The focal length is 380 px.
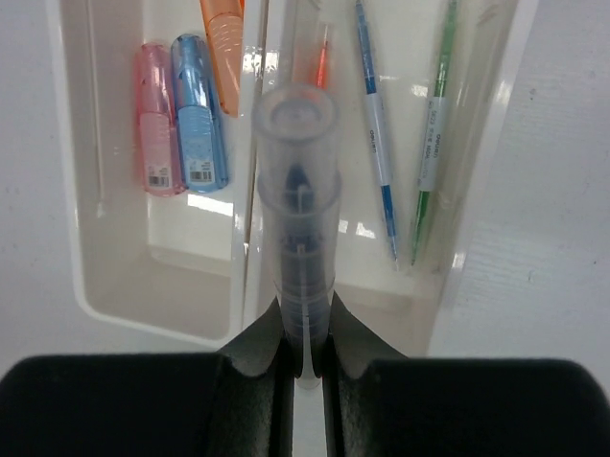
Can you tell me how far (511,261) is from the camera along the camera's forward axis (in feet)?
0.716

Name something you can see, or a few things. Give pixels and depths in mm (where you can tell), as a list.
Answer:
- tray (162,277): 247 mm
- clear pen (297,191)

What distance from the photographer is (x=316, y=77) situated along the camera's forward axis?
0.643 ft

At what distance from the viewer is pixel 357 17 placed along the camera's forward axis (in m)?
0.188

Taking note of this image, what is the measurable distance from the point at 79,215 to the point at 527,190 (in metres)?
0.239

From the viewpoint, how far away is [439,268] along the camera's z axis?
17.7 centimetres

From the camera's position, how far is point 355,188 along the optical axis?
8.49 inches

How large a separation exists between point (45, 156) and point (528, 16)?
11.23 inches

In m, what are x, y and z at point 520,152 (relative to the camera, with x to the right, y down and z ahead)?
(0.116, -0.041, 0.199)

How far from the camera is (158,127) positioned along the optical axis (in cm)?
21.7

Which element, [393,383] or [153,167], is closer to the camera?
[393,383]

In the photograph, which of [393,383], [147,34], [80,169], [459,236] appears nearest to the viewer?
[393,383]

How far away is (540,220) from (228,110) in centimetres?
18.5

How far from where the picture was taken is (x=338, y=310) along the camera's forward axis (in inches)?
4.46

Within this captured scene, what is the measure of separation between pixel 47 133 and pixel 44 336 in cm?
17.1

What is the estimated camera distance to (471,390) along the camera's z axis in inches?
1.26

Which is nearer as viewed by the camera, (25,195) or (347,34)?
(347,34)

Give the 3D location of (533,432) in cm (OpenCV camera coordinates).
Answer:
(1.9, 1.7, 3.0)
